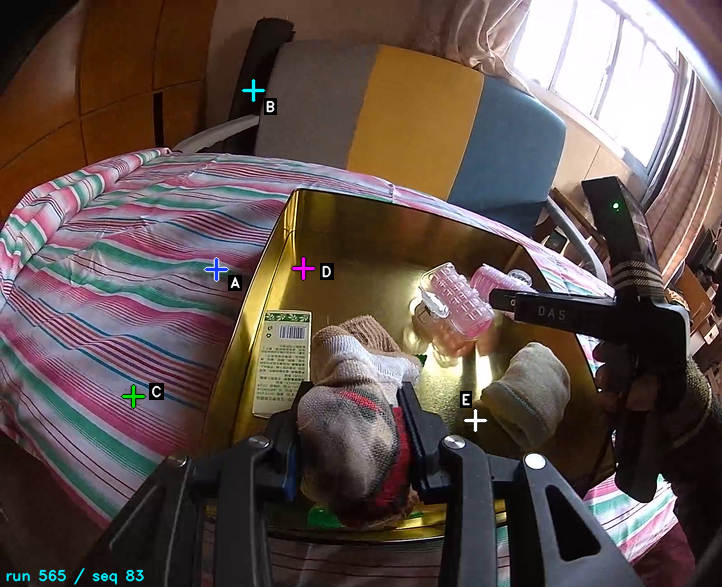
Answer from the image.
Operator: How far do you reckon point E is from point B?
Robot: About 120.1 centimetres apart.
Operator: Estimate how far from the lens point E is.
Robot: That's 17.8 centimetres.
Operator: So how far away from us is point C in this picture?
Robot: About 14.1 centimetres from the camera.
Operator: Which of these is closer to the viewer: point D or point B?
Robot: Point D sits closer.
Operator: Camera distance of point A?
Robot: Around 23.1 centimetres.
